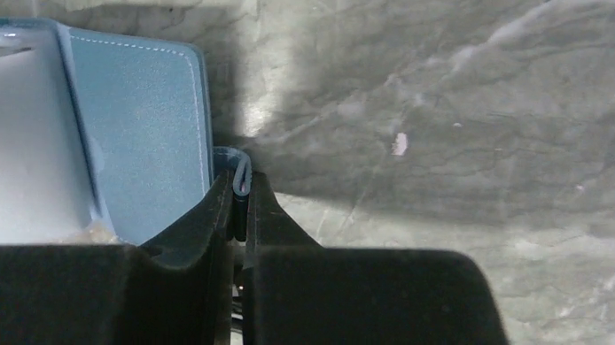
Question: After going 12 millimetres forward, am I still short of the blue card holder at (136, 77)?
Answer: Yes

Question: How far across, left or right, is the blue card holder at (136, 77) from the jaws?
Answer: Left: 0.039 metres

